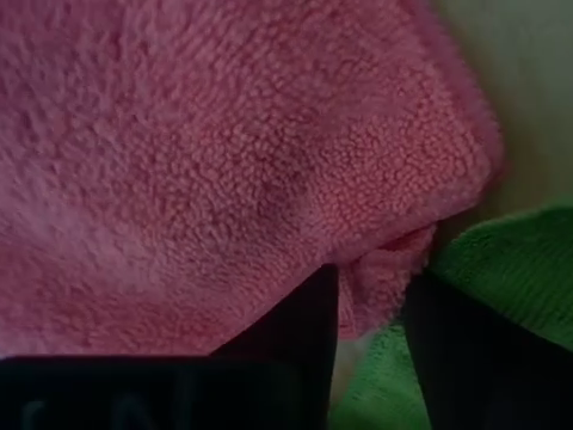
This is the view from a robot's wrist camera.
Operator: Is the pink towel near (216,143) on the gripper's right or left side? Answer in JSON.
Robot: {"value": "left"}
